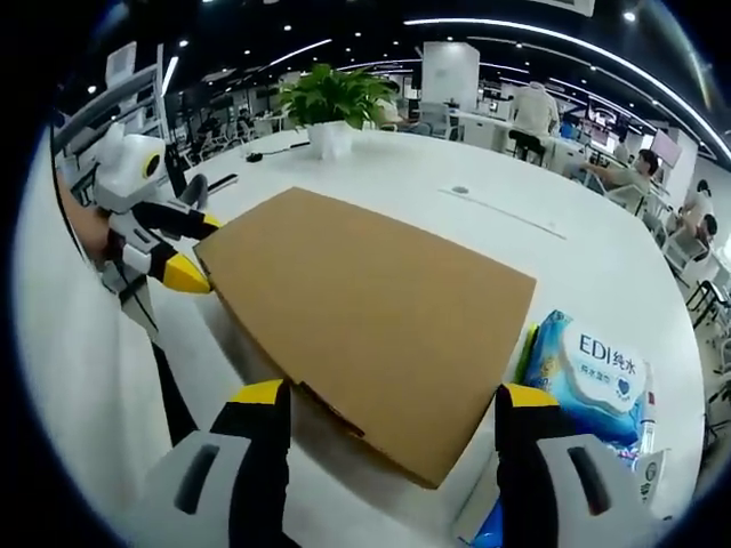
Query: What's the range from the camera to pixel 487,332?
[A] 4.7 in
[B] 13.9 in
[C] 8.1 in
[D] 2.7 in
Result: A
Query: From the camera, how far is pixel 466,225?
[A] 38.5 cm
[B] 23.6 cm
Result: A
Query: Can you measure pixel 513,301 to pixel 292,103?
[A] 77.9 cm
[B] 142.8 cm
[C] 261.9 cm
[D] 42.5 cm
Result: A
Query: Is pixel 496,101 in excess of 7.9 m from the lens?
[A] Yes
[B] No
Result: B
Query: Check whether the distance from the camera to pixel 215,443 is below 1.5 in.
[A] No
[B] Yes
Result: A
